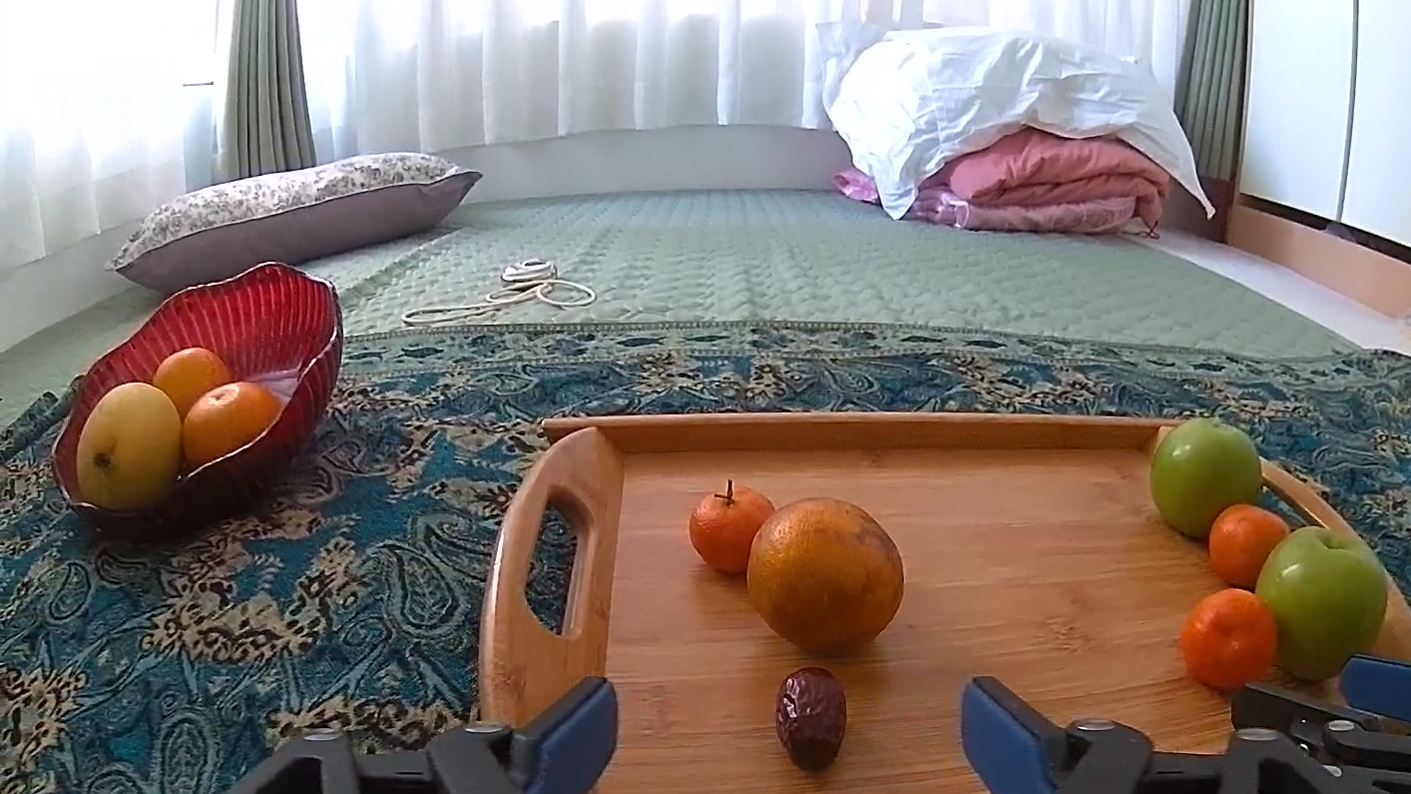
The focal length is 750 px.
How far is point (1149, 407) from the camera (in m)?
0.492
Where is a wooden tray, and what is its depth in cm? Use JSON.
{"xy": [999, 528], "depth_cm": 33.0}
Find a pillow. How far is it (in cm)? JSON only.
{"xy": [290, 214], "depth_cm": 94.9}
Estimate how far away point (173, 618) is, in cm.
24.3
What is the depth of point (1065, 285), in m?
0.876
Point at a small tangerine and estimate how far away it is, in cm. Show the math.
Pixel: (729, 525)
Edges: (707, 565), (744, 488)
Size in pixels = sqrt((744 - 707)^2 + (565 - 488)^2) = 85 px
Physical size ≈ 3.3 cm
Depth = focal length * physical size / size in pixels = 750 * 3.3 / 85 = 29.1 cm
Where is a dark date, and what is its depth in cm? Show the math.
Pixel: (811, 715)
Edges: (811, 667), (811, 772)
Size in pixels = 772 - 667 = 105 px
Physical size ≈ 3.1 cm
Depth = focal length * physical size / size in pixels = 750 * 3.1 / 105 = 22.1 cm
